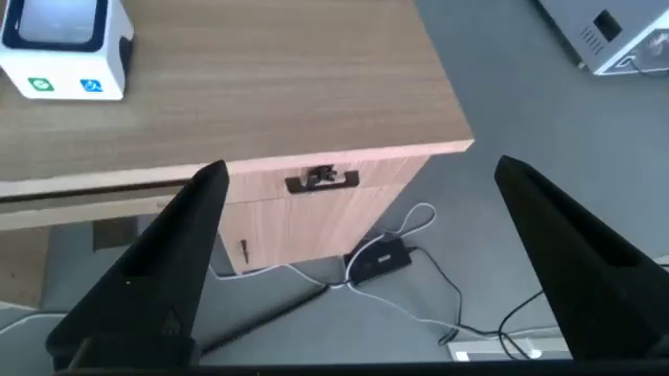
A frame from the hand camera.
Q1. If I'm looking through this camera, how far away is pixel [358, 113] in feet? Leave out the unit.
A1. 1.4

Q2. checking depth order, pixel [577, 132] or pixel [49, 145] nearer the camera?
A2. pixel [49, 145]

Q3. What distance is pixel [582, 190] from the camera at in feet? Leave out the unit.
A3. 4.7

Q4. What's the camera depth reading for pixel [432, 18] in feet? Leave out the unit.
A4. 5.5

Q5. Find the distance between pixel [358, 113] and pixel [577, 132]. Answer in feet. Leave out the unit.
A5. 5.3

